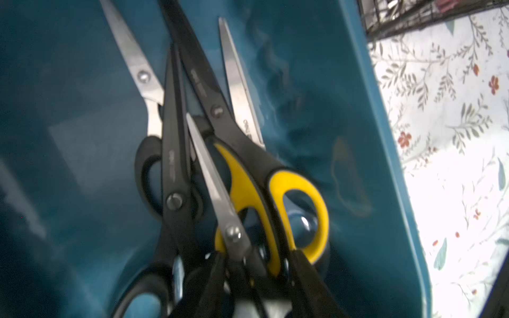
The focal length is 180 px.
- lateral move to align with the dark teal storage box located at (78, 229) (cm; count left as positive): 8.9
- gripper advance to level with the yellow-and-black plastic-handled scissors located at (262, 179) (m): 0.014
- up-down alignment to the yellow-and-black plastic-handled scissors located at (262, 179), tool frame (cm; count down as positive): -3.8
